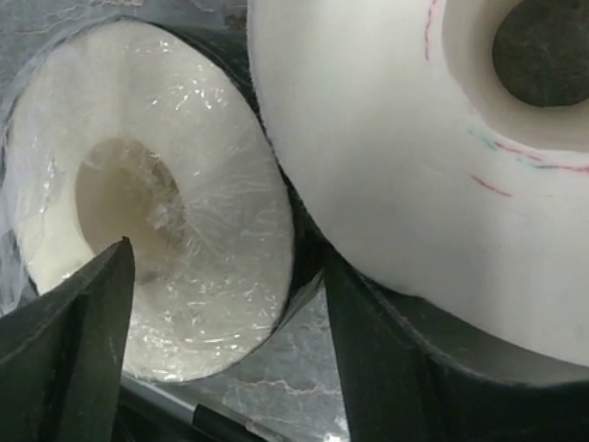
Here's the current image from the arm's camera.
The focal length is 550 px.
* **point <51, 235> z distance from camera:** 6 inches
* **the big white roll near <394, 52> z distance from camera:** 4 inches
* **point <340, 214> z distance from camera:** 4 inches
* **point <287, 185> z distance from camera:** 5 inches
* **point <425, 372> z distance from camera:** 3 inches
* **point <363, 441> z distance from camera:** 4 inches
